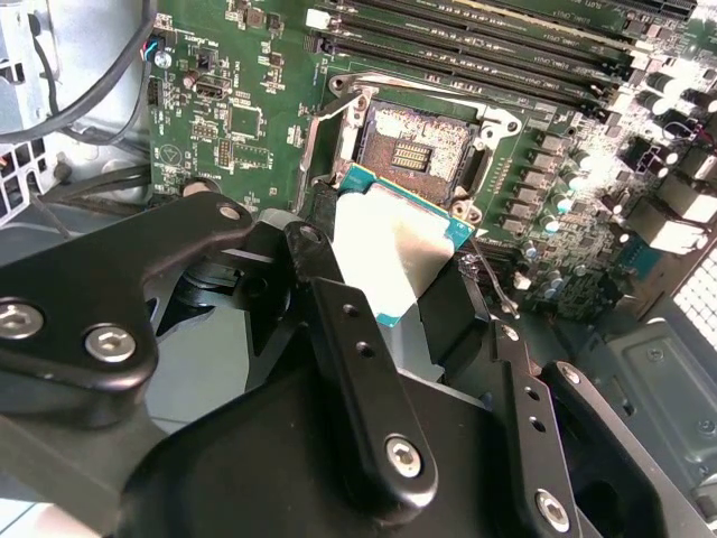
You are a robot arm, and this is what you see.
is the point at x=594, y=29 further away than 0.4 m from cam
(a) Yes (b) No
b
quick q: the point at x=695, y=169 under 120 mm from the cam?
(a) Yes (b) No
b
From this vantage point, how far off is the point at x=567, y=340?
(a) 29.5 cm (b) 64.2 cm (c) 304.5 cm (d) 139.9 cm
a
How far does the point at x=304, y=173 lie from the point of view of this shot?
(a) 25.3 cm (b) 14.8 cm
a
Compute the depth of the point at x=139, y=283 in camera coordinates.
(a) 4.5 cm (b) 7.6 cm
b
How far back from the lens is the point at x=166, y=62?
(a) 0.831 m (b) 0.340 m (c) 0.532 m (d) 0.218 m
d
